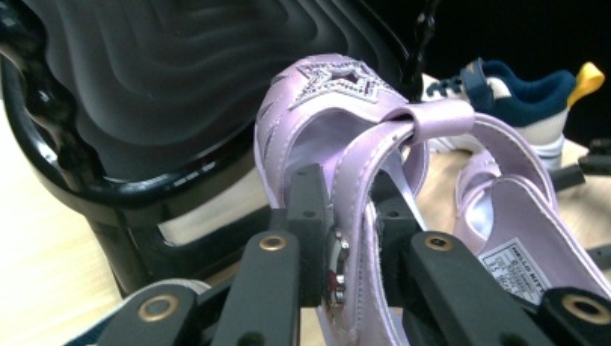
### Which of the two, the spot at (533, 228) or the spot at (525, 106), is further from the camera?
The spot at (525, 106) lies farther out.

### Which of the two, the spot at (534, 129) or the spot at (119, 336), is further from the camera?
The spot at (534, 129) lies farther out.

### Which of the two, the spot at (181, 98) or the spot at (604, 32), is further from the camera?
The spot at (604, 32) lies farther out.

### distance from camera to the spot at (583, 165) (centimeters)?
It's 31.1 centimeters away.

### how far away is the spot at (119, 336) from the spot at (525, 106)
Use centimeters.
It's about 37.5 centimeters.

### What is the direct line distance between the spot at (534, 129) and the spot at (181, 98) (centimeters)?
Roughly 33.2 centimeters in a straight line.

